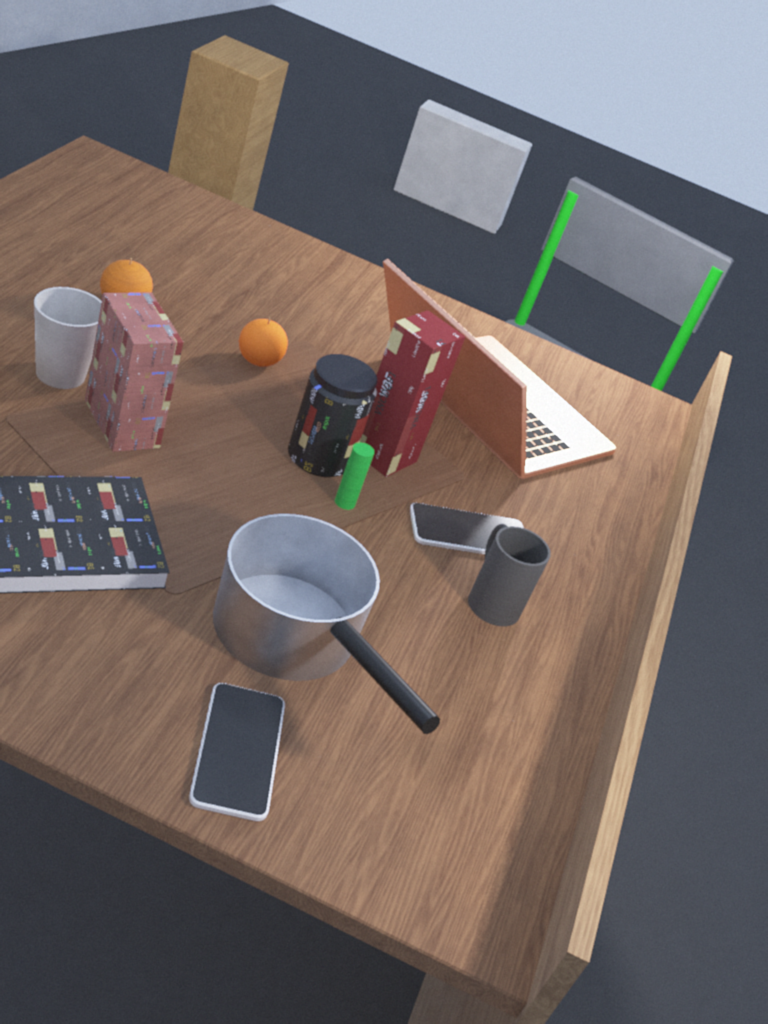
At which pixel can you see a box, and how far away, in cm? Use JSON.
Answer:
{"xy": [132, 370], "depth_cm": 146.7}

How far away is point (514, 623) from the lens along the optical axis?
1513 millimetres

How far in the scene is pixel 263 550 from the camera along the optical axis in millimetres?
1417

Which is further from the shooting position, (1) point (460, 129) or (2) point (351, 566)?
(1) point (460, 129)

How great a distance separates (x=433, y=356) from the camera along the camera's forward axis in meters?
1.55

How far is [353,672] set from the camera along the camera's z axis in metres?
1.37

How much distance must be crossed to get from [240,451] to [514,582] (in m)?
0.41

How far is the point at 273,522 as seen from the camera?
1393 mm

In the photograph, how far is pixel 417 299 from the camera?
1.73m

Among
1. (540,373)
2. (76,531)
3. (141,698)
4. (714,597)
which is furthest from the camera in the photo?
(714,597)

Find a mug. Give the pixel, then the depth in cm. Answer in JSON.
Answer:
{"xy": [508, 575], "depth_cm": 145.4}

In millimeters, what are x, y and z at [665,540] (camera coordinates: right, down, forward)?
(374, 38, 1631)

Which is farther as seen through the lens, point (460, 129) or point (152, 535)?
point (460, 129)

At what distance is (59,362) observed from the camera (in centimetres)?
157.9

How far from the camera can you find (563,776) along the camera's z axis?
1.34 metres

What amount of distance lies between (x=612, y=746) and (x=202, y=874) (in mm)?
1090

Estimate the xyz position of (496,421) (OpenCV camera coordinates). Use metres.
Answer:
(0.158, -0.127, 1.723)

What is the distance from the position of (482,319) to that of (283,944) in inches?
44.09

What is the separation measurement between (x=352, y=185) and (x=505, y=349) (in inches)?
106.56
